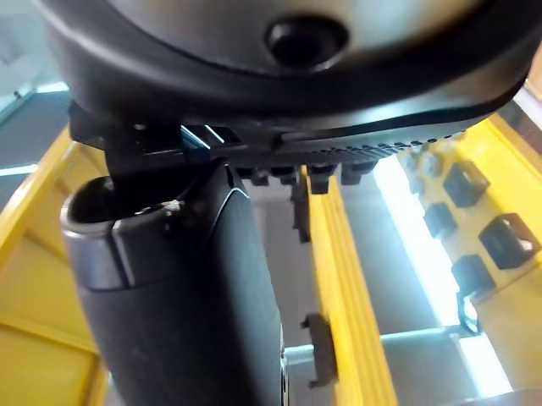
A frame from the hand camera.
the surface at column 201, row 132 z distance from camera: 0.069 m
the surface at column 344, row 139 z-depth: 0.067 m
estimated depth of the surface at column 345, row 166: 0.094 m
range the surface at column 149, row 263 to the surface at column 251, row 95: 0.041 m
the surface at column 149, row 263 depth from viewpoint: 0.052 m
